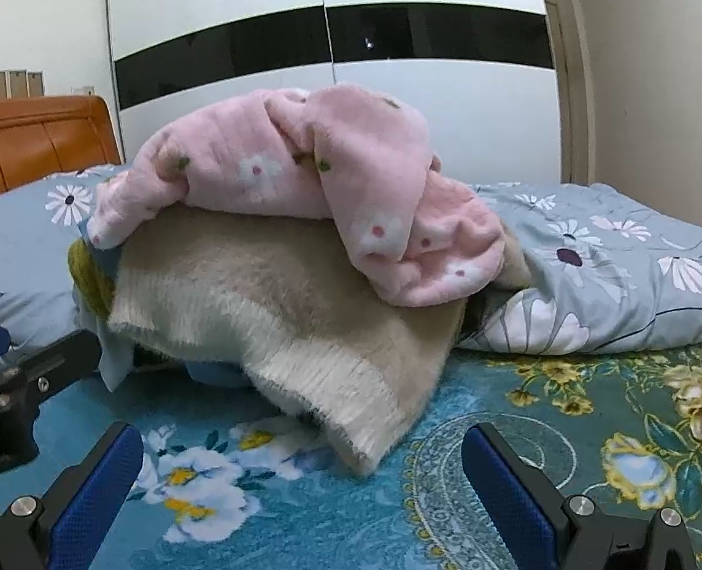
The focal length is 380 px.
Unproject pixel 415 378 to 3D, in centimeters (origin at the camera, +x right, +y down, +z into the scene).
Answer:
(5.0, 7.1, 28.2)

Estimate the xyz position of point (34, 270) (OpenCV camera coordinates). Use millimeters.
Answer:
(-524, -38, 473)

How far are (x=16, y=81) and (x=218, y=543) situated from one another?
1597 millimetres

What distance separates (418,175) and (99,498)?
0.275 meters

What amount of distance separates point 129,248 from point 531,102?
1.761 meters

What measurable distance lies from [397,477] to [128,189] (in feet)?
0.982

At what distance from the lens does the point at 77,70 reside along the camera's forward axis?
3.885 feet

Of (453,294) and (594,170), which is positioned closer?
(453,294)

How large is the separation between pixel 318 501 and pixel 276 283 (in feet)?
0.551

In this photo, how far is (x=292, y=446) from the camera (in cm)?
27.4

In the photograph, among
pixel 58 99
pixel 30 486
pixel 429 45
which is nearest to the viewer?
pixel 30 486

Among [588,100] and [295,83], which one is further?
[588,100]

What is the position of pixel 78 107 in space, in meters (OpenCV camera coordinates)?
(-1.028, -0.740, 1.085)

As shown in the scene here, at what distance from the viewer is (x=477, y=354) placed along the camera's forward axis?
366 mm

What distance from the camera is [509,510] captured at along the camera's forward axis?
0.077 metres

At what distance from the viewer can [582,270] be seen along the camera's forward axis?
1.307ft

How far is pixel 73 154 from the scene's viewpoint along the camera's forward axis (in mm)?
1039

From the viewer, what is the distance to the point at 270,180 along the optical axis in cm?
29.0

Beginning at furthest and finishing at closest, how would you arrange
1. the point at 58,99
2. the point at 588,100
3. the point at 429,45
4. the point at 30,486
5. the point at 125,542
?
the point at 588,100
the point at 429,45
the point at 58,99
the point at 30,486
the point at 125,542

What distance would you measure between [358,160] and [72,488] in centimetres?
25.4

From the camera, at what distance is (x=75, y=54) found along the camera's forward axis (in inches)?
45.46

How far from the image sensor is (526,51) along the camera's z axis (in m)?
1.368

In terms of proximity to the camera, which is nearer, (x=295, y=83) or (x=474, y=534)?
(x=474, y=534)
